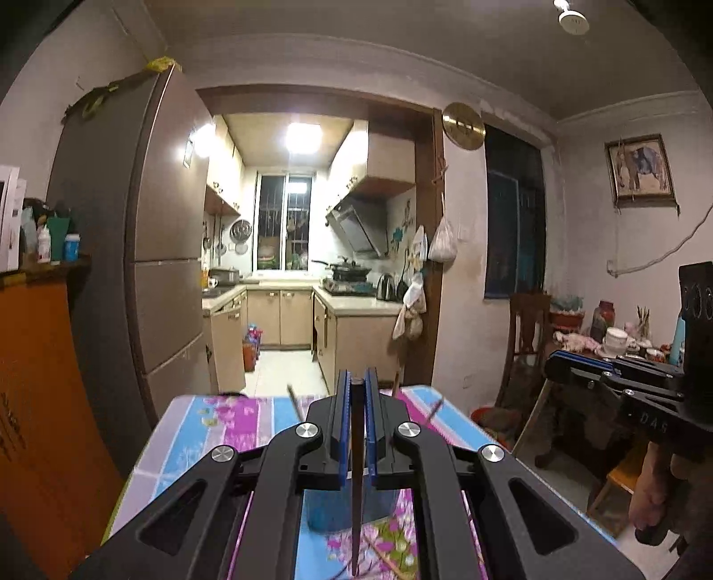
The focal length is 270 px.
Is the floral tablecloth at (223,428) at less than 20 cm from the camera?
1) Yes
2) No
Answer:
2) No
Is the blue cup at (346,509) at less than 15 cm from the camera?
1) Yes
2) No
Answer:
2) No
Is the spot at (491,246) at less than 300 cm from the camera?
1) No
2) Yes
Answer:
2) Yes
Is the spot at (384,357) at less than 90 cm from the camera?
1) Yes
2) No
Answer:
2) No
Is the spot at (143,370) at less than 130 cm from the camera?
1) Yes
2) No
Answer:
1) Yes
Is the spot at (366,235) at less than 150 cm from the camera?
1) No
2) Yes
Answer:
1) No
